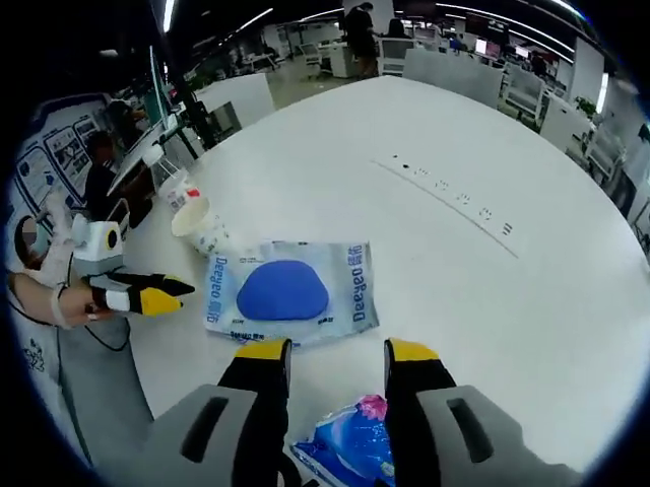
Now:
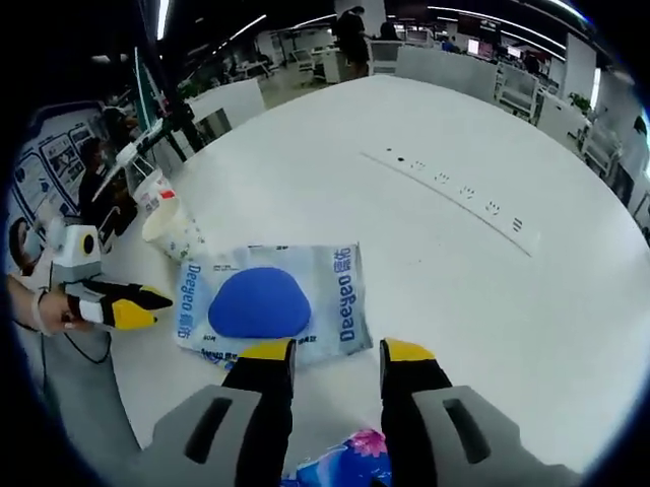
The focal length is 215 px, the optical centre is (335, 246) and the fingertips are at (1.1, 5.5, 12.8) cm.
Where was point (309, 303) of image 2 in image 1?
[327, 291]
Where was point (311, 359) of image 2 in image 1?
[328, 336]
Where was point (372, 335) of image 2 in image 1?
[379, 316]
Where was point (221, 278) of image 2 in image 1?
[248, 269]
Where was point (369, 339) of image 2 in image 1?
[376, 319]
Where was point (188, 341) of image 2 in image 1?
[217, 325]
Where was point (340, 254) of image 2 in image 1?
[353, 250]
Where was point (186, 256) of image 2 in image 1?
[213, 249]
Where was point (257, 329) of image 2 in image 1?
[282, 312]
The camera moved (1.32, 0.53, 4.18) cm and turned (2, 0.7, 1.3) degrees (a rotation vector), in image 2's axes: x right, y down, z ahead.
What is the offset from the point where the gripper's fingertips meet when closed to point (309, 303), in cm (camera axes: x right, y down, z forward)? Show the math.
In image 1: (327, 291)
Lens distortion: too large to triangulate
Depth ≈ 18.7 cm
Right of the camera ≈ -2.4 cm
Down from the camera ≈ 5.1 cm
From the fingertips = (right, down, depth) - fingertips = (-2.4, 5.1, 18.7) - (1.1, 5.5, 12.8) = (-3.5, -0.4, 5.9) cm
Between the fingers? no
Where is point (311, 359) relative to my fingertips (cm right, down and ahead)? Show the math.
In image 1: (328, 336)
Lens distortion: too large to triangulate
Depth ≈ 16.1 cm
Right of the camera ≈ -2.0 cm
Down from the camera ≈ 9.4 cm
From the fingertips = (right, down, depth) - fingertips = (-2.0, 9.4, 16.1) - (1.1, 5.5, 12.8) = (-3.1, 3.9, 3.3) cm
Between the fingers? no
